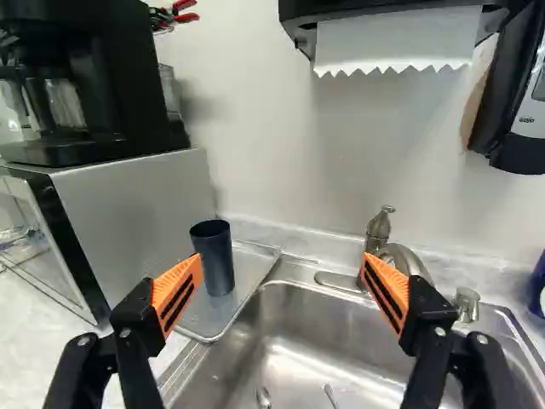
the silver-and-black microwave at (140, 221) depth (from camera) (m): 0.434
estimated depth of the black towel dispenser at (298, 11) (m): 0.267
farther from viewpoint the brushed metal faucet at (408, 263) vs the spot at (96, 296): spot at (96, 296)
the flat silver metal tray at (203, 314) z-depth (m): 0.444
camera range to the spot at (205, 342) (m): 0.395
